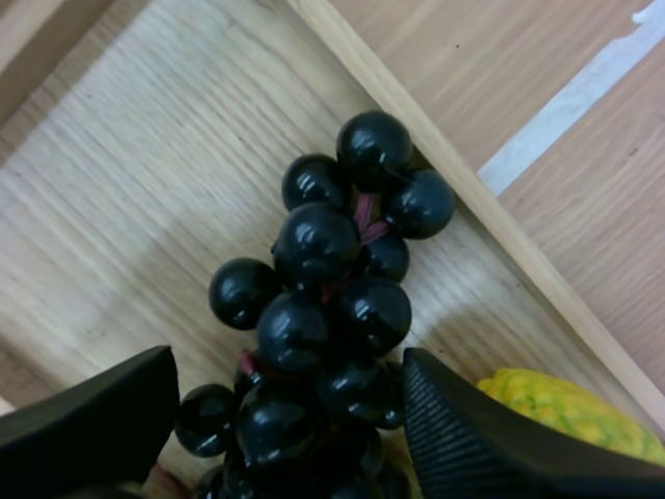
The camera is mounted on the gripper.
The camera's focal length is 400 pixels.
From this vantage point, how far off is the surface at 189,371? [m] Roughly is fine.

0.14 m

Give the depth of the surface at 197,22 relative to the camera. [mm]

119 mm

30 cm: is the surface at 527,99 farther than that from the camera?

no

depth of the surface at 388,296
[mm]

100 mm

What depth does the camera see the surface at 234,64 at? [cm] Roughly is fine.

12 cm

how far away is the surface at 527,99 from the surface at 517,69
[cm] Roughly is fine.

1 cm

